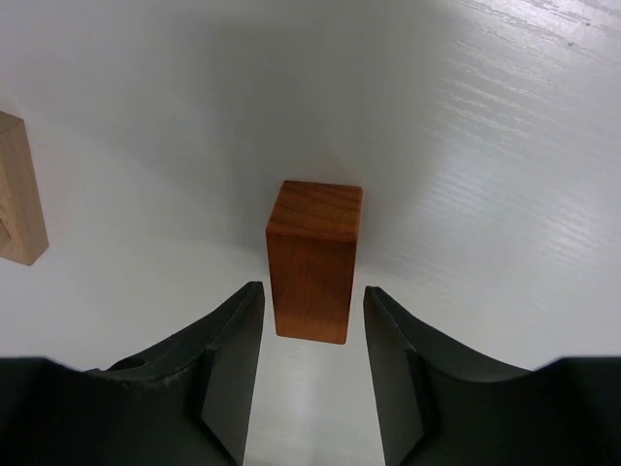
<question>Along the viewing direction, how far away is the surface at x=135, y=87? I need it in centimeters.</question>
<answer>13</answer>
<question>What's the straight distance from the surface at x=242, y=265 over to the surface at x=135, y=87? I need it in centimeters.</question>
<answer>9</answer>
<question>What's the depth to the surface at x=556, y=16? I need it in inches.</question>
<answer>4</answer>
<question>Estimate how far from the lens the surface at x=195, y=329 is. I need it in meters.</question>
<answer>0.10</answer>
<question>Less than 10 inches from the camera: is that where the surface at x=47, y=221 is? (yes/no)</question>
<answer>yes</answer>
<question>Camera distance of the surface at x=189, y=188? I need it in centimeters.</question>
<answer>15</answer>
